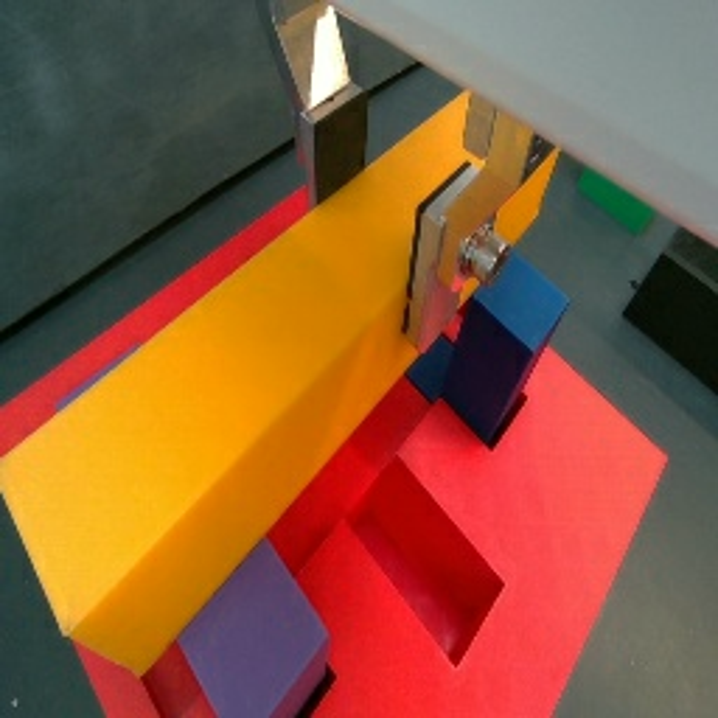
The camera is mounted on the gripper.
the camera and point (88,671) more than 10 cm apart? Reply YES or NO.
YES

what is distance of point (657,363) to the camera
(Unit: centimetres) Just the number.
30.7

Does point (654,242) appear deeper in the image than point (377,436)? Reply YES or NO.
YES

I'd like the distance from the camera to point (242,63). (Unit: centimetres) Just the number.
35.0

Need to know the nearer one: point (326,509) or point (551,273).
point (326,509)

